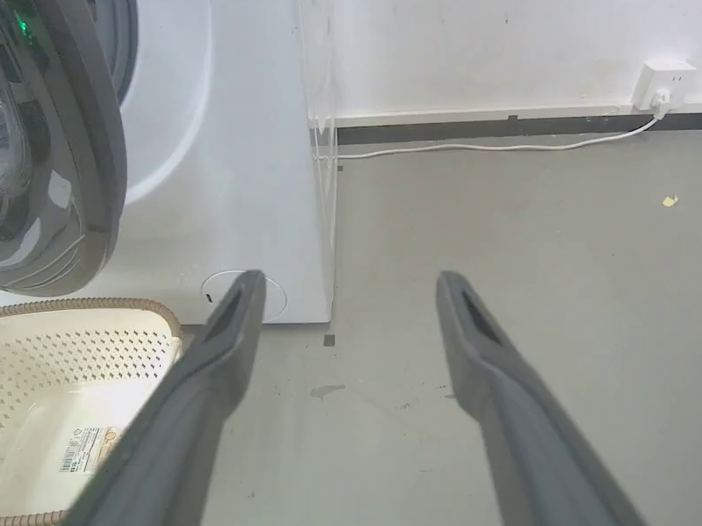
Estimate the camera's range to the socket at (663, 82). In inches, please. The socket at (663, 82) sits about 34.9in away.
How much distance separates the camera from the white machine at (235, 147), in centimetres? It's roughly 41.4cm from the lens.
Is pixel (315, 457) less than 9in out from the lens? nope
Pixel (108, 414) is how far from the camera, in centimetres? 55.6cm.
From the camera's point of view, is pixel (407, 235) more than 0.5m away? yep
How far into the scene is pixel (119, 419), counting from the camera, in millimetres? Depth: 548mm.
